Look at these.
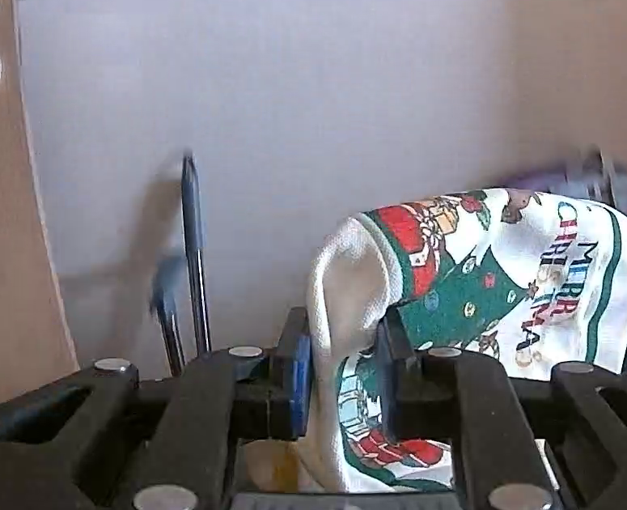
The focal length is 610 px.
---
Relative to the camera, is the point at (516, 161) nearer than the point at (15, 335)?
no

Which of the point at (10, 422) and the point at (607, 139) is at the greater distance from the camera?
the point at (607, 139)

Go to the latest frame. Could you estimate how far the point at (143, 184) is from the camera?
~69.9 cm

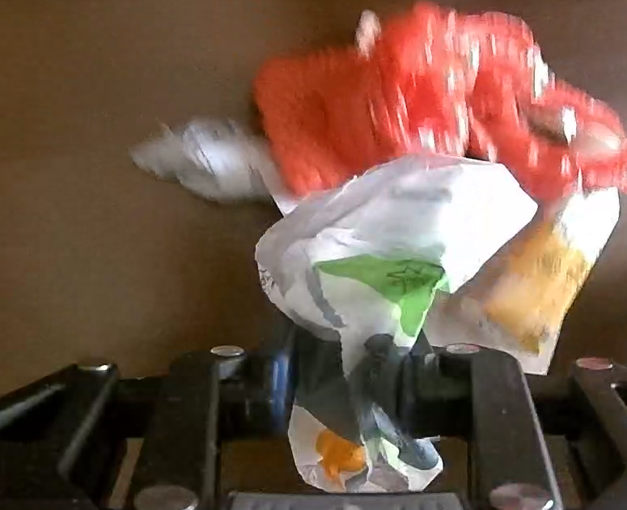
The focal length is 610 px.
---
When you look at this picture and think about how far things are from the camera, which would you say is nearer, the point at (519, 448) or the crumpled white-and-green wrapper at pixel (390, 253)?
the point at (519, 448)

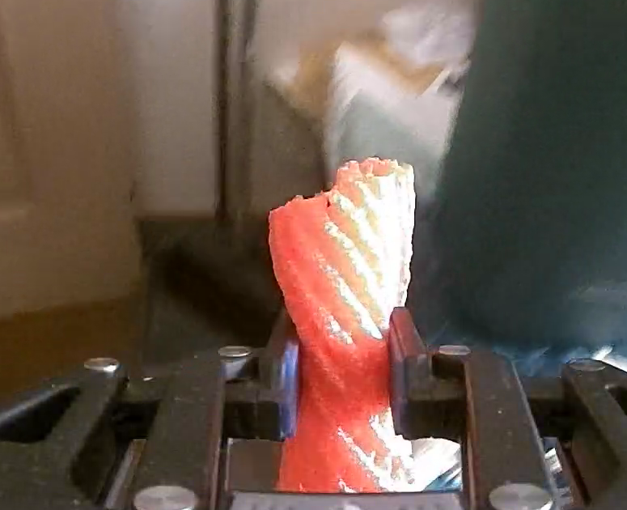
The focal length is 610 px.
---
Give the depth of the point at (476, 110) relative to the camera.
~37.7 cm

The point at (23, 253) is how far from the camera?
~77.4 cm

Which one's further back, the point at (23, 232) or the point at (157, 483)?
the point at (23, 232)

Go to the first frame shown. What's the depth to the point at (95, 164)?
~68.4 cm

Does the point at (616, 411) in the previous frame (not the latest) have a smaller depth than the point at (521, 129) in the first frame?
yes

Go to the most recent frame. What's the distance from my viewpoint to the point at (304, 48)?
~73.3 cm

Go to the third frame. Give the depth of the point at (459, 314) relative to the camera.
~44.5 cm

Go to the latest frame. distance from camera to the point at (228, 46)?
~64.0 cm

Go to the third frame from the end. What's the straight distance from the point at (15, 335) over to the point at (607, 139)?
~77.3 cm

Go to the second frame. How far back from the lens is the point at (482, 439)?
~7.6 cm

